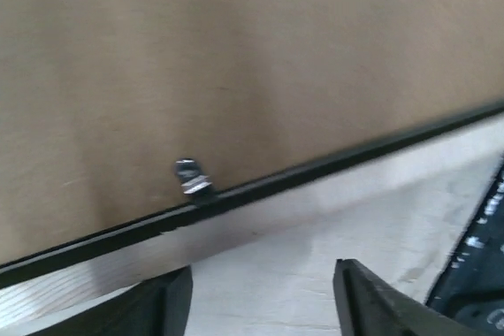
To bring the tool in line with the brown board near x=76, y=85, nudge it left.
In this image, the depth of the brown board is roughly 9.4 centimetres.
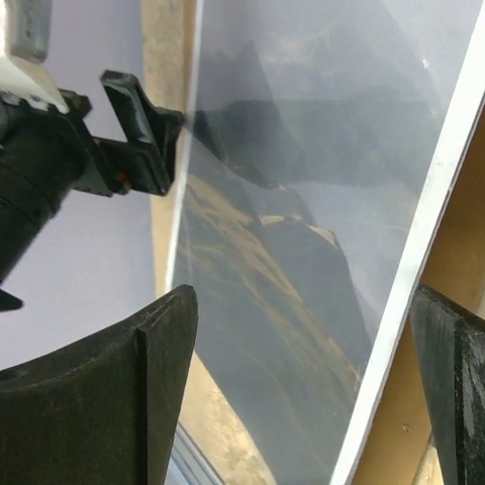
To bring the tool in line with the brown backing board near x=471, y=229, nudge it right.
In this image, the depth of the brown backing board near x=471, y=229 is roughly 19.1 centimetres.
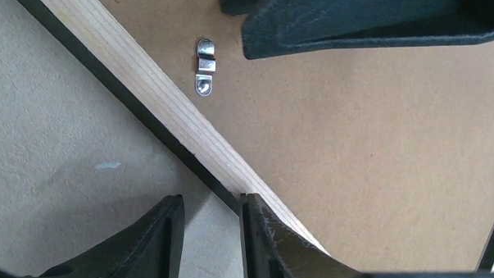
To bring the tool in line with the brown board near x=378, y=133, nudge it right.
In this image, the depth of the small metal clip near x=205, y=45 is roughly 14.7 centimetres.
